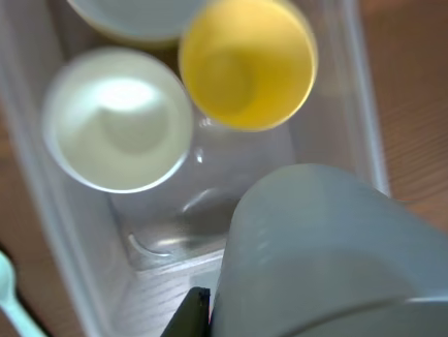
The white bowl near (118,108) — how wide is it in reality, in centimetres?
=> I'd put it at 7.6 cm.
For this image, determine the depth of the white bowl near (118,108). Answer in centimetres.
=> It's about 17.8 cm away.
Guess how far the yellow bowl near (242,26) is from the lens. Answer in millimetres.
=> The camera is 204 mm from the yellow bowl near (242,26).
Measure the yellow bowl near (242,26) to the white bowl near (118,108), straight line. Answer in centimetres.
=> roughly 9.2 cm
